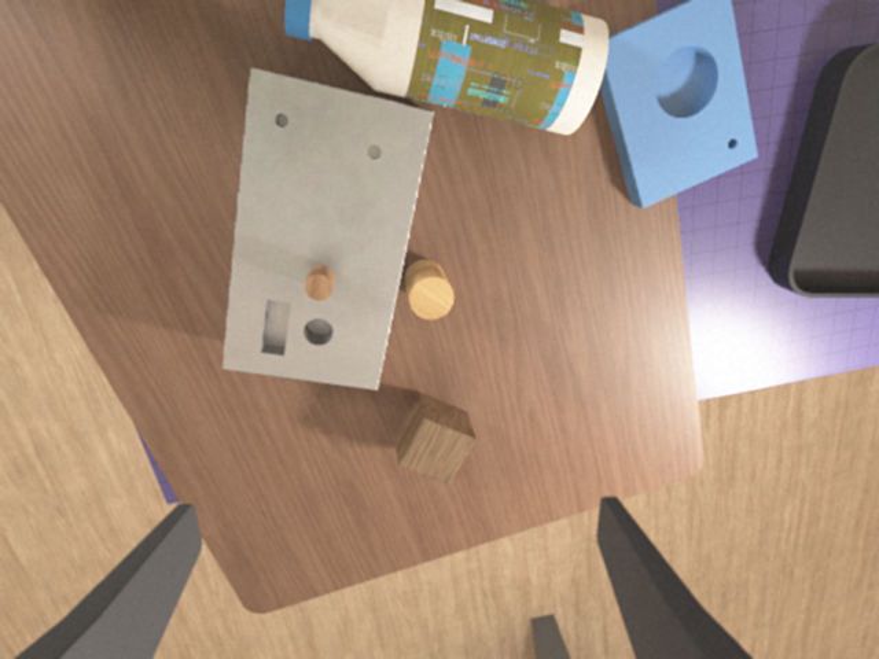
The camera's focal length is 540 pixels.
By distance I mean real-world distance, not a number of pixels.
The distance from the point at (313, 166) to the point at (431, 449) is 8 inches.
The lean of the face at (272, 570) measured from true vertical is 90 deg.
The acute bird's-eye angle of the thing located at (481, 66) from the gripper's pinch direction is 13 deg.
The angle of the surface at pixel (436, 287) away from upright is 89 deg.
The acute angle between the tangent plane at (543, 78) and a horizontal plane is 16 deg.
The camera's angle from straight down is 23 deg.
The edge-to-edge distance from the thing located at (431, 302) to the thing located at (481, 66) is 4 inches.
